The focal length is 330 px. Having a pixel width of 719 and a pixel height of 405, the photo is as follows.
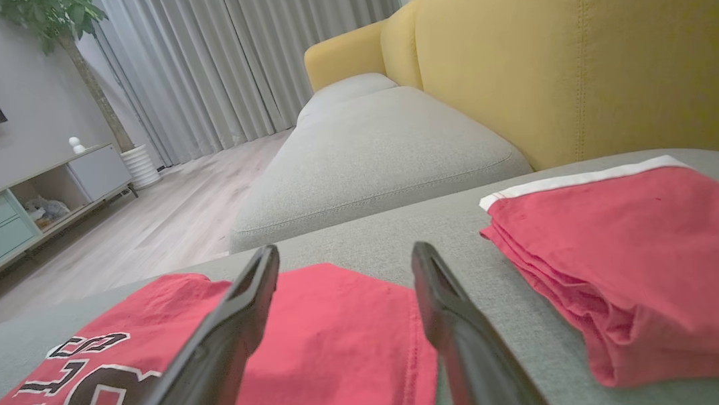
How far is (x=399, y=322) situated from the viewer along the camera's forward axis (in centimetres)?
20.1

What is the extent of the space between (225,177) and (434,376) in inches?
98.68

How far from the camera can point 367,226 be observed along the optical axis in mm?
375

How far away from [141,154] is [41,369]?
3.303 m

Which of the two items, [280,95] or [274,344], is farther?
[280,95]

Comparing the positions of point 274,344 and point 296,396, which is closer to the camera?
point 296,396

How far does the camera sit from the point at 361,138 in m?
0.761

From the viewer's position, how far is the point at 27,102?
2311 mm

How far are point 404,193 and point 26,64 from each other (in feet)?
11.127

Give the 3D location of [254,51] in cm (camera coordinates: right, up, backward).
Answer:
(-104.7, 149.5, -333.2)

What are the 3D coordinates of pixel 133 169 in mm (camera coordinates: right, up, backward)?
(-2048, 298, -2882)

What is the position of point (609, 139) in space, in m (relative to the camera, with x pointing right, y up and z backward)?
(0.352, 0.089, -0.482)

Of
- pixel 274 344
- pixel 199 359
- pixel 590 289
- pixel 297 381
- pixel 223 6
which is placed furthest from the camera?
pixel 223 6

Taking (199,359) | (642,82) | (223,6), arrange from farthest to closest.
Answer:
(223,6)
(642,82)
(199,359)

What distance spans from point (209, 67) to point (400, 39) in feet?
8.230

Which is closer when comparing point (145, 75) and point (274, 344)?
point (274, 344)

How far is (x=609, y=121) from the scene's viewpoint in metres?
0.474

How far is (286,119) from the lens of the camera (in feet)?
11.763

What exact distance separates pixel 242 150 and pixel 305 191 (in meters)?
2.927

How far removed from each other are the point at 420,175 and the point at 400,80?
1433 mm

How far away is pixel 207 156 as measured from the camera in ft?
11.564

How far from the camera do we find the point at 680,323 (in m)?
0.132

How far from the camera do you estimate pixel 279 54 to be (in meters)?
3.354
